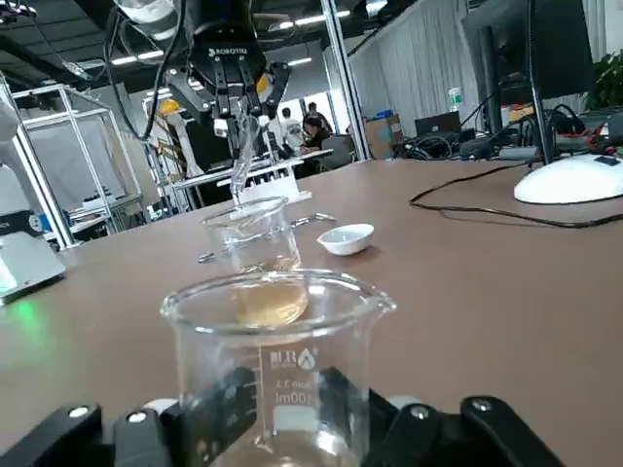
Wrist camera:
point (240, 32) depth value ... 15.9in.
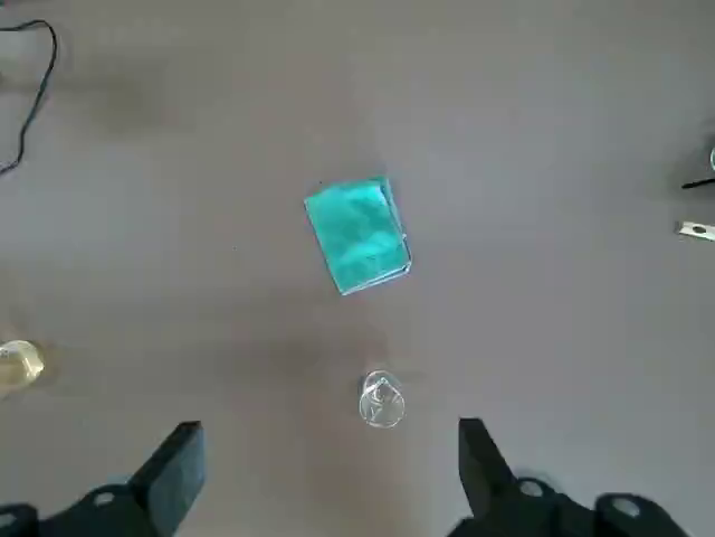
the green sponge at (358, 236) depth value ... 23.7in.
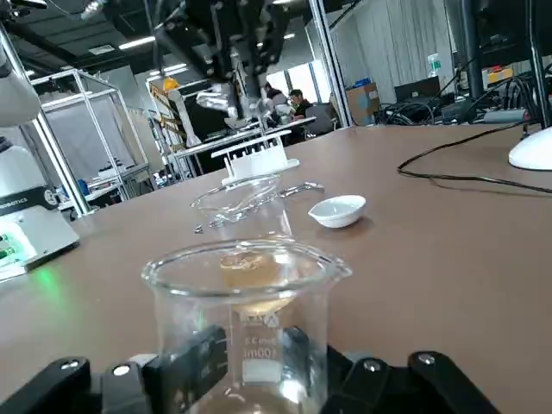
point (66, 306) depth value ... 16.7in.
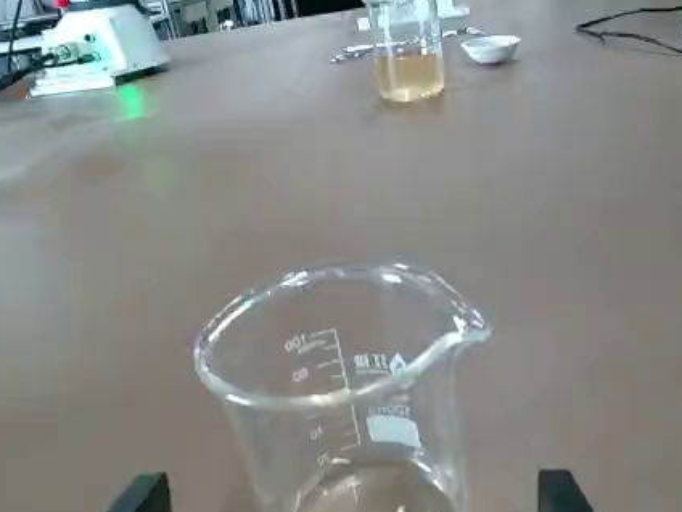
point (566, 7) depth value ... 42.9in.
